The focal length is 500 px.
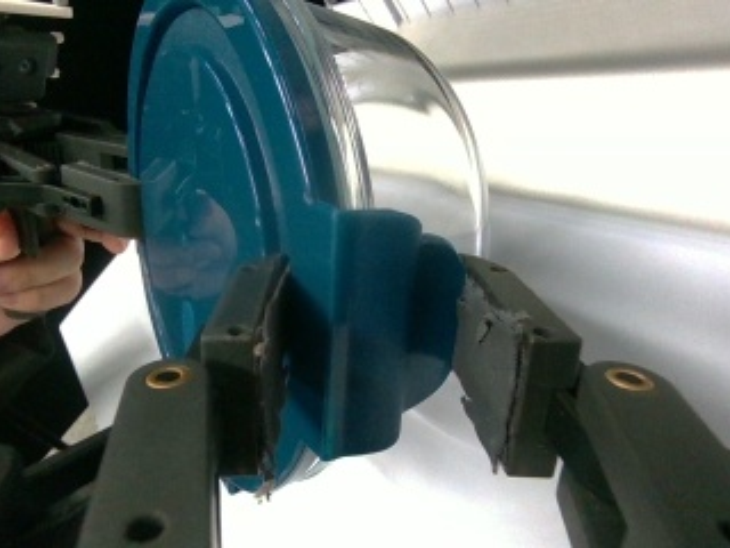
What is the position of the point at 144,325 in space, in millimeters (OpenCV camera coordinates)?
(-192, 45, 416)

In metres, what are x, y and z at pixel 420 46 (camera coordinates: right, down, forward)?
(0.042, -0.177, 0.390)

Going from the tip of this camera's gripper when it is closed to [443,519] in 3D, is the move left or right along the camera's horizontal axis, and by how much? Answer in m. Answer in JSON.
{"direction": "right", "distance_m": 0.032}

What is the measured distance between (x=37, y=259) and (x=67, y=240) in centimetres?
1.8

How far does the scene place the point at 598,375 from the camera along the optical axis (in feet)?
0.236

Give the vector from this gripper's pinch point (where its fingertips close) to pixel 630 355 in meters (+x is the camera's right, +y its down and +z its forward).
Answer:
(0.100, 0.024, 0.080)

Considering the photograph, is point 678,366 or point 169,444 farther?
point 678,366

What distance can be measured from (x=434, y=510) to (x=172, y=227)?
0.484ft

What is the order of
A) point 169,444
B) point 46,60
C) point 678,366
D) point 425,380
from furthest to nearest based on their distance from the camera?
point 46,60 → point 678,366 → point 425,380 → point 169,444

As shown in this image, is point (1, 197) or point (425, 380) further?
point (1, 197)

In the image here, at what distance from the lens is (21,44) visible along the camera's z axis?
21.6cm

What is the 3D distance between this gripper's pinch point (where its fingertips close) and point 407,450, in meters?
0.128

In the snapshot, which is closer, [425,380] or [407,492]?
[425,380]

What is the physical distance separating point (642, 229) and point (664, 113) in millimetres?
57

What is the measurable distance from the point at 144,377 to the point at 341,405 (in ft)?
0.120

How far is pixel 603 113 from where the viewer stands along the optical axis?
25.1 centimetres

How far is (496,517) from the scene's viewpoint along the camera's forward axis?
7.27 inches

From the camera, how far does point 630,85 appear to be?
251 mm

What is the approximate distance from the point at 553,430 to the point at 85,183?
185 millimetres

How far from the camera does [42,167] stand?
185mm

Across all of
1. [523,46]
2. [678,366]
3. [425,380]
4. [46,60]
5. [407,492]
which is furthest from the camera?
[523,46]

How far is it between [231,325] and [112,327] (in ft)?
1.435

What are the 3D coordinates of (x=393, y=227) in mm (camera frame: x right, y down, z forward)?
(5, -8, 85)

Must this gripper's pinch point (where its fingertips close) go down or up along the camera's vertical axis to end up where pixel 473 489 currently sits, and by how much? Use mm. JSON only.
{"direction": "down", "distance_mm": 76}

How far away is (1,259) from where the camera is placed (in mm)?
222

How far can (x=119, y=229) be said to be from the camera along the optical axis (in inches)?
7.41

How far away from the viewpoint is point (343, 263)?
82 millimetres
